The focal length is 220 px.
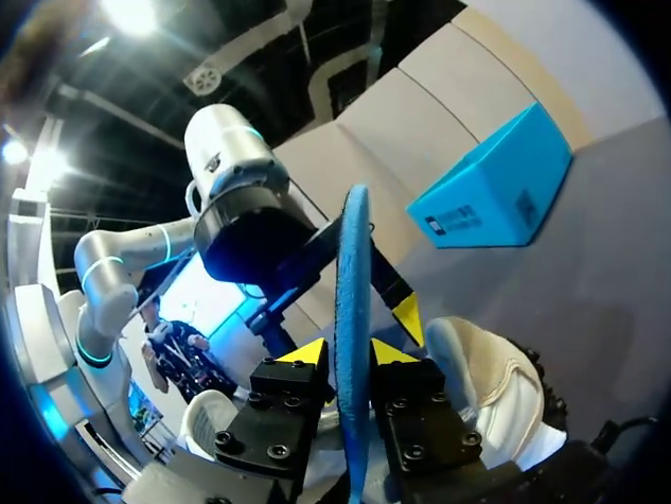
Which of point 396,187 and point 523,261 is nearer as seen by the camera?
point 523,261

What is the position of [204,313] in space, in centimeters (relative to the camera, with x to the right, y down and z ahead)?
(-125.1, 56.7, 179.1)

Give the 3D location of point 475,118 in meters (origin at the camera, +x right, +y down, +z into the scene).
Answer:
(1.160, -1.151, 1.365)

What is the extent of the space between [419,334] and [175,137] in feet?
15.475

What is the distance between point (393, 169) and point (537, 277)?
5.854 ft

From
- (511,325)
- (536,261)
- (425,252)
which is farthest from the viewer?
(425,252)

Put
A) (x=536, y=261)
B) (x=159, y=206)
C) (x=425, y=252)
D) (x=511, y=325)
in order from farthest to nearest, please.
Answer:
(x=159, y=206), (x=425, y=252), (x=536, y=261), (x=511, y=325)

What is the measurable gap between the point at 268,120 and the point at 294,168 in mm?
3628

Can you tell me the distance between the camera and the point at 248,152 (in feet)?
0.622

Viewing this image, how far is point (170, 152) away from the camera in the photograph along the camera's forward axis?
3.095 m

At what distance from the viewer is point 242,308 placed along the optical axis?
1.849 meters

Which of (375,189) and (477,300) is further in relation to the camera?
(375,189)

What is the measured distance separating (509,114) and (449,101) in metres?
0.550

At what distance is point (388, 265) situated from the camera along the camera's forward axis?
0.500ft

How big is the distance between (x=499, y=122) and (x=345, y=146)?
1.398 m

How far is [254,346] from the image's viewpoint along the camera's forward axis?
1.819 metres

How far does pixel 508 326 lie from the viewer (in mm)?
171

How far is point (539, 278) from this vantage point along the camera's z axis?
0.573 ft

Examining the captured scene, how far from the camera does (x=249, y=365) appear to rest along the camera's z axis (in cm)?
178.5

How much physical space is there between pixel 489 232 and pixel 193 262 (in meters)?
2.200

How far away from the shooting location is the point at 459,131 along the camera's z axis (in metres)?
1.485

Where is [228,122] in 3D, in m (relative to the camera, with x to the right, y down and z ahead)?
(-0.132, -0.157, 0.216)
